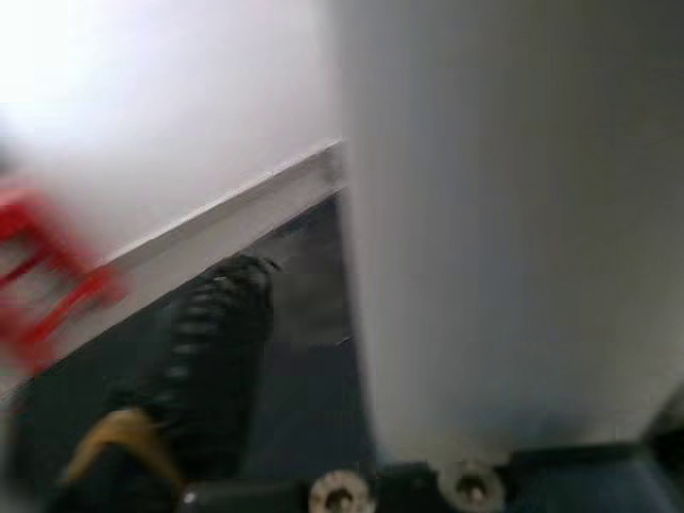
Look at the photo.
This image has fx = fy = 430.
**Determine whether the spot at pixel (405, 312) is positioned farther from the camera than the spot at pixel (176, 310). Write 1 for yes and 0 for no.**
0

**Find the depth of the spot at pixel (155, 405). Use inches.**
about 2.7 in

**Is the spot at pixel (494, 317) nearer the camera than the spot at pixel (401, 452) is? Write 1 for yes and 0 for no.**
1

